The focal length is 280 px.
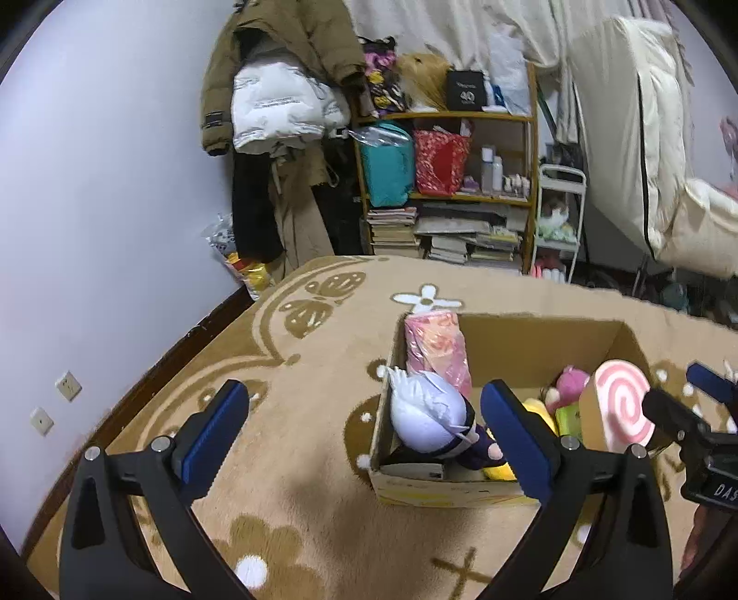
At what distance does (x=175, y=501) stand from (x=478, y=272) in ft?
1.799

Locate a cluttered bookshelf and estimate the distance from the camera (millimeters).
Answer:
(452, 184), 971 millimeters

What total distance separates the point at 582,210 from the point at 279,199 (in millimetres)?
1153

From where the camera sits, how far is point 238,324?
47.3cm

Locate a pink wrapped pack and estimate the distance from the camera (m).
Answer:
(436, 350), 0.218 m

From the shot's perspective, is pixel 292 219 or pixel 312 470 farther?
pixel 292 219

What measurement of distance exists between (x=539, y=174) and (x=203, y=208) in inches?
51.99

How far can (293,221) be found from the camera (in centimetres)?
111.5

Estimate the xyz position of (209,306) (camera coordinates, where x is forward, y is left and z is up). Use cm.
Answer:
(114.3, 69.6, -2.4)

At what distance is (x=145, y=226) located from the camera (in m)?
0.806

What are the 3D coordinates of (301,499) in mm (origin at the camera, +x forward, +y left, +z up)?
(217, 60, -187)

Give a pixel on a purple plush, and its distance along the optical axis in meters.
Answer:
[569,383], 0.228 meters

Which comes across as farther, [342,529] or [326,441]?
[326,441]

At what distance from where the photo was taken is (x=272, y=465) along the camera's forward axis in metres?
0.247

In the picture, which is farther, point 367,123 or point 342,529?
point 367,123

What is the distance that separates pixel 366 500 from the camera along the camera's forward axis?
0.215 m

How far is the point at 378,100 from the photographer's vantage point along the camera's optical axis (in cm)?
86.0

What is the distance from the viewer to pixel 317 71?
680 millimetres

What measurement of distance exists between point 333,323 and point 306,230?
2.631ft

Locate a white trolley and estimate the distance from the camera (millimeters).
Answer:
[561, 221], 882 millimeters

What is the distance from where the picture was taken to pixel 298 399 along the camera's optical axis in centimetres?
31.5

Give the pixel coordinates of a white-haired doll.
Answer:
[429, 413]

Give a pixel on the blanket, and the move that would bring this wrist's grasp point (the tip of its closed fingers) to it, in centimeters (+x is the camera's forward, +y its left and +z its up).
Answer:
(299, 369), offset (22.8, 8.5, -5.4)
